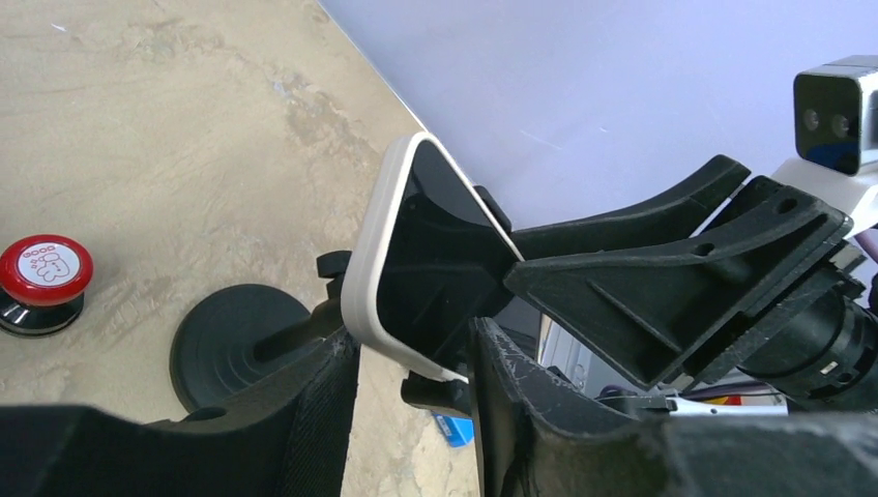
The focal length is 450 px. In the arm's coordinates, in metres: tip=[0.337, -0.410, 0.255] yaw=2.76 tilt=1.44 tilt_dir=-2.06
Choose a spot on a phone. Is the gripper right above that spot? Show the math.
Phone: pixel (434, 258)
Spot straight below the gripper: (422, 328)
Error right in the picture ≈ -0.002 m
Error up in the picture ≈ 0.022 m
Picture right, in the arm's axes = (cos(yaw), sin(yaw)) = (cos(2.76), sin(2.76)) = (-0.928, 0.372)
Picture up, in the arm's axes = (-sin(yaw), cos(yaw)) = (-0.372, -0.928)
Move = error right × picture right + error up × picture up = -0.002 × (-0.928, 0.372) + 0.022 × (-0.372, -0.928) = (-0.006, -0.021) m
Goal = tip + move = (0.337, -0.410) + (-0.006, -0.021) = (0.331, -0.431) m
Distance to move = √((-0.006)² + (-0.021)²) = 0.022 m
Lined up (within 0.02 m)? 0.022 ≥ 0.02, so no
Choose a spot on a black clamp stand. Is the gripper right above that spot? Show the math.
Black clamp stand: pixel (247, 330)
Spot straight below the gripper: (422, 328)
Error right in the picture ≈ 0.006 m (measured parallel to the ground, though from here the point appears left of the landing spot)
Error up in the picture ≈ 0.071 m
Picture right, in the arm's axes = (cos(yaw), sin(yaw)) = (cos(2.76), sin(2.76)) = (-0.928, 0.372)
Picture up, in the arm's axes = (-sin(yaw), cos(yaw)) = (-0.372, -0.928)
Move = error right × picture right + error up × picture up = 0.006 × (-0.928, 0.372) + 0.071 × (-0.372, -0.928) = (-0.032, -0.064) m
Goal = tip + move = (0.337, -0.410) + (-0.032, -0.064) = (0.305, -0.474) m
Distance to move = √((-0.032)² + (-0.064)²) = 0.072 m
Lined up (within 0.02 m)? 0.072 ≥ 0.02, so no
